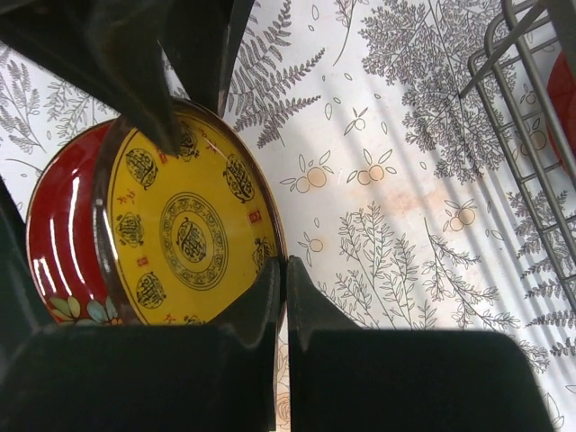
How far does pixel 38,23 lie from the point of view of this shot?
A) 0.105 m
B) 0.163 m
A
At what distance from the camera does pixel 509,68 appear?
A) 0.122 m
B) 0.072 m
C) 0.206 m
C
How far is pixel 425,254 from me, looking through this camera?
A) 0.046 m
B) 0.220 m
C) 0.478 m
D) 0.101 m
B
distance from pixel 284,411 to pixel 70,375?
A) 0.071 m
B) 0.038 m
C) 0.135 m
A
